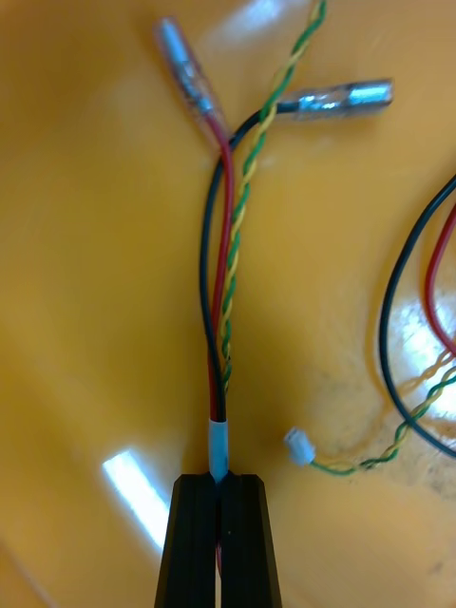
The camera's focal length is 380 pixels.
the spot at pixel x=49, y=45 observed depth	7.3 cm
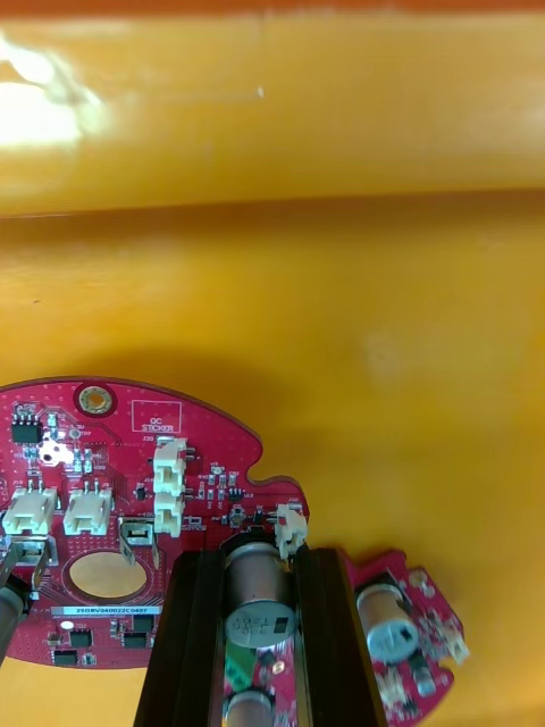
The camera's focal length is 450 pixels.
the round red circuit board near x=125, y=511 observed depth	10.1 cm
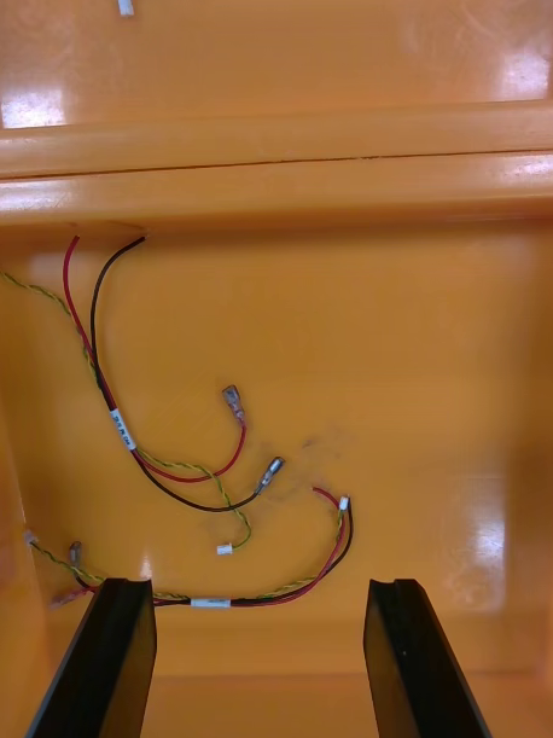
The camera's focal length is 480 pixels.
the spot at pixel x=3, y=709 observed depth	24.6 cm
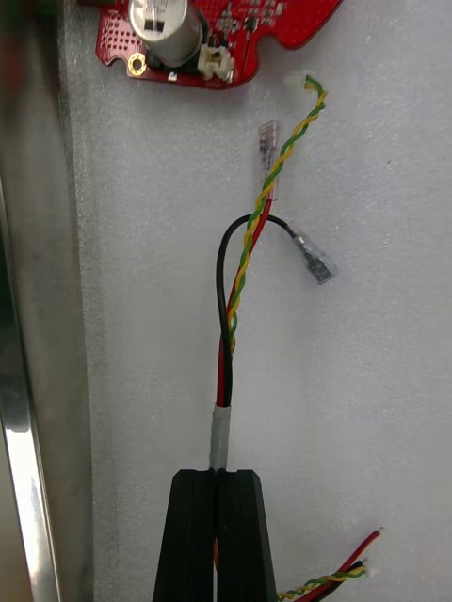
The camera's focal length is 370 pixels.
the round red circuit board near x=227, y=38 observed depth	10.3 cm
